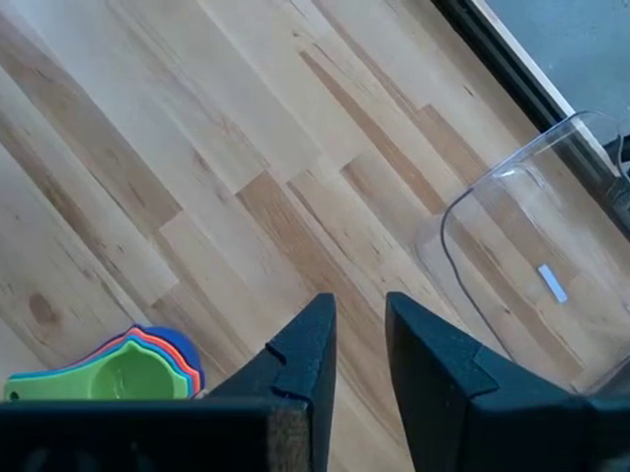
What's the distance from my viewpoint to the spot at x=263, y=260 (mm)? approx. 400 mm
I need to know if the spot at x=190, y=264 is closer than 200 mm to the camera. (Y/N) N
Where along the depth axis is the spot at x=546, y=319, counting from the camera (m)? approx. 0.413 m
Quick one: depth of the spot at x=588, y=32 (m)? approx. 1.356 m
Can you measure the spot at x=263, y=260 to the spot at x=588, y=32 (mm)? approx. 1509 mm
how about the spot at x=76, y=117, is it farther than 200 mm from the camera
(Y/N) Y
